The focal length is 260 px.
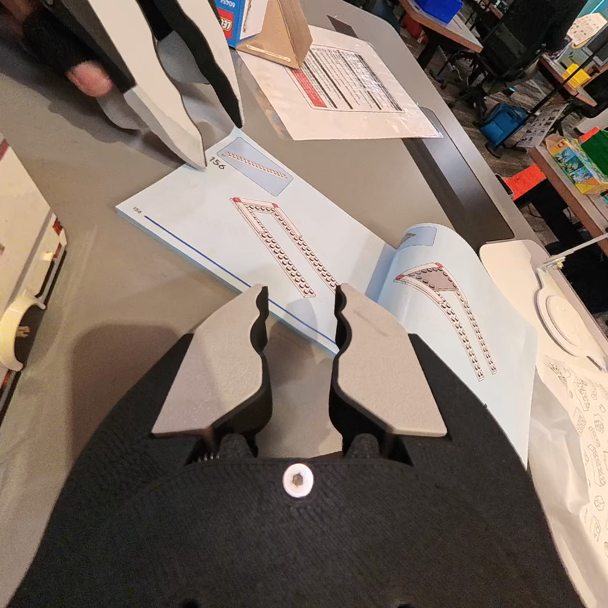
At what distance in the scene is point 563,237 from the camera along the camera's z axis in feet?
4.182

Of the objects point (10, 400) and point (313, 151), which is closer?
point (10, 400)

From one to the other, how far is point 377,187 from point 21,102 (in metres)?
0.283

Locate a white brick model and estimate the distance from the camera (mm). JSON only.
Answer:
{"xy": [23, 246], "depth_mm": 106}

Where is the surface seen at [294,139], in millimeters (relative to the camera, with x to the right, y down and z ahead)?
(-10, -164, 254)

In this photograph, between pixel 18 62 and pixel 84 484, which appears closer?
pixel 84 484

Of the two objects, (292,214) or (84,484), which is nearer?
(84,484)

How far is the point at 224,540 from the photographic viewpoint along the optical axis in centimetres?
4.2

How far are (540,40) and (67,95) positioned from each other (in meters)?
3.854

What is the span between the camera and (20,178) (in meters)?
0.100

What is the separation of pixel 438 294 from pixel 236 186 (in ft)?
0.548

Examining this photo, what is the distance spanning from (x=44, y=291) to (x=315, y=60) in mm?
407

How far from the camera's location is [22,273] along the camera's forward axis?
10.7 cm

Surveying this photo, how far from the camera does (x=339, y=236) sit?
22.0 centimetres

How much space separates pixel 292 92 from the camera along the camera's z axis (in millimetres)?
285

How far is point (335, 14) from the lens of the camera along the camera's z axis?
42.9 centimetres

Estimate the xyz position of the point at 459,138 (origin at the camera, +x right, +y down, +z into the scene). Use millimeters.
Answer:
(258, -274, 423)

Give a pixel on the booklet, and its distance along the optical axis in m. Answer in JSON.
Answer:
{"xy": [246, 230], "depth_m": 0.185}

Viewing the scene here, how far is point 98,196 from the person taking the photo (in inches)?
6.22

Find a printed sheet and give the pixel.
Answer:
[575,411]
